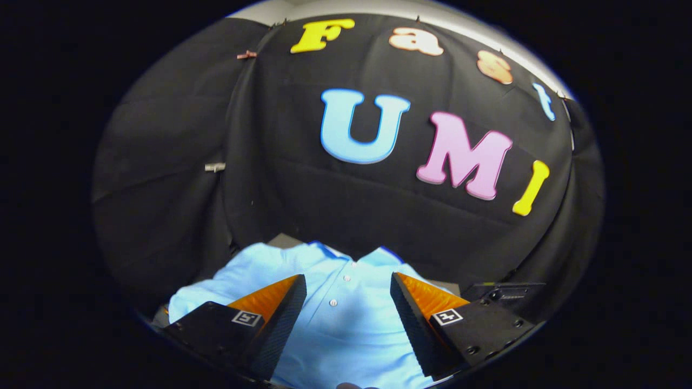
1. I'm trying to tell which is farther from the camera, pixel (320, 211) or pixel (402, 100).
Pixel (320, 211).
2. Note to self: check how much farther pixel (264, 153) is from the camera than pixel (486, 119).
22.9 cm.
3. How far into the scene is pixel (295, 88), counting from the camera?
55.7 cm.
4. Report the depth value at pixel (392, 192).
66.4 cm.
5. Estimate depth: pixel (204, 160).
56.1 cm.
